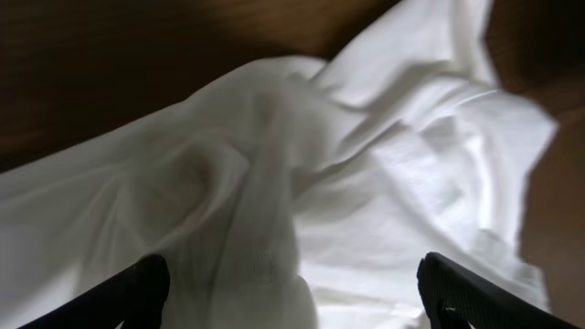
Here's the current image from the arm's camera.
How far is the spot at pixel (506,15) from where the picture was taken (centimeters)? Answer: approximately 24.7 centimeters
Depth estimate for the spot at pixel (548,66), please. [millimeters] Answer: approximately 262 millimeters
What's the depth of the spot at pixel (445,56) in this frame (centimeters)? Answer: approximately 21.6 centimeters
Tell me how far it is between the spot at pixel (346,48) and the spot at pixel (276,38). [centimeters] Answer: approximately 4.5 centimeters
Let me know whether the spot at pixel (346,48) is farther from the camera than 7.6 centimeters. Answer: yes
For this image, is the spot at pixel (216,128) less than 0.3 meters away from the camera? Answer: yes
